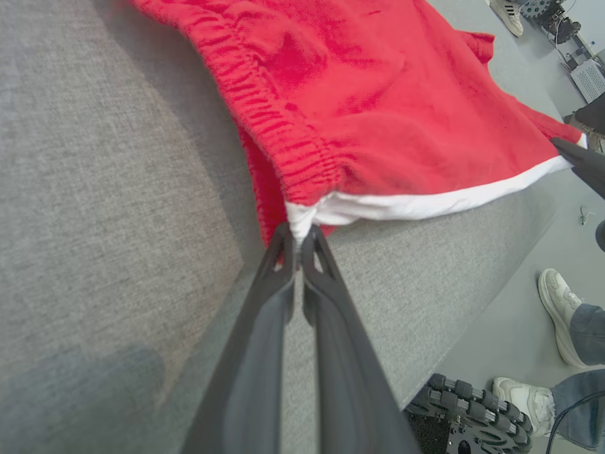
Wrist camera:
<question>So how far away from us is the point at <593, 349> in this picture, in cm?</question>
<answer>78.3 cm, roughly.</answer>
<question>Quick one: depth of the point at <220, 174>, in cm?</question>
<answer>About 11.6 cm.</answer>
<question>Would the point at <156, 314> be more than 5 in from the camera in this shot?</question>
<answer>No</answer>
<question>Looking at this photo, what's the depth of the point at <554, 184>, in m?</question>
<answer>0.352 m or so.</answer>
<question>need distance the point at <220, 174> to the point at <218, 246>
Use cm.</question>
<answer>Best guess: 2.8 cm.</answer>
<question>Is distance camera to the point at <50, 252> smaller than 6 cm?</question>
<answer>No</answer>
